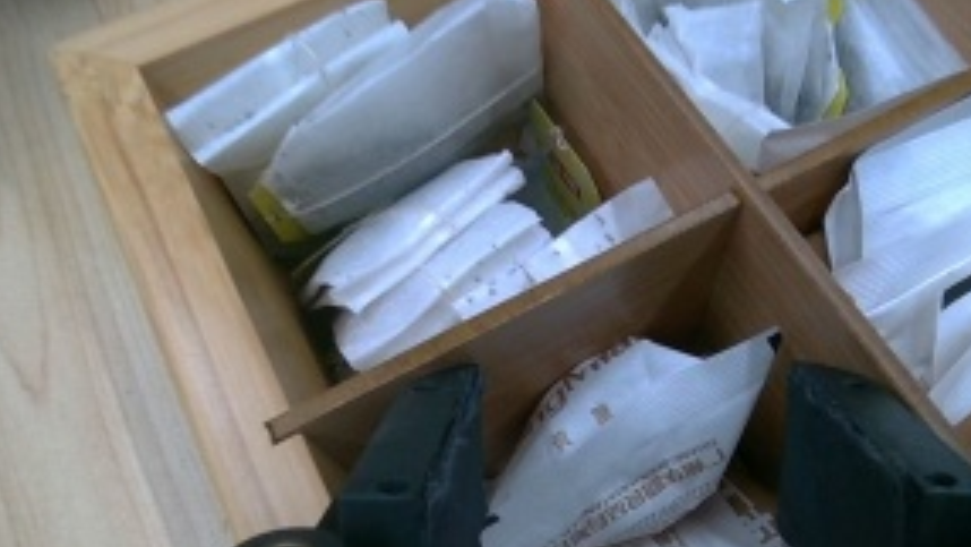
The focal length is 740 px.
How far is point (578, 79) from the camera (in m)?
0.132
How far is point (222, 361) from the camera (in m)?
0.096
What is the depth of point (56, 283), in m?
0.187
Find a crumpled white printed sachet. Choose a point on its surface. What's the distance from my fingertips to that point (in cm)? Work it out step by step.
Where the fingertips would meet: pixel (630, 410), depth ~ 11.2 cm
Crumpled white printed sachet: pixel (619, 446), depth ~ 11.2 cm
Forward = object depth - fingertip depth = 11.2 - 11.2 = 0.0 cm
Right of the fingertips ~ -0.2 cm
Down from the fingertips ~ 0.6 cm
Straight-line distance = sqrt(forward**2 + right**2 + down**2) = sqrt(0.0**2 + (-0.2)**2 + 0.6**2) = 0.6 cm
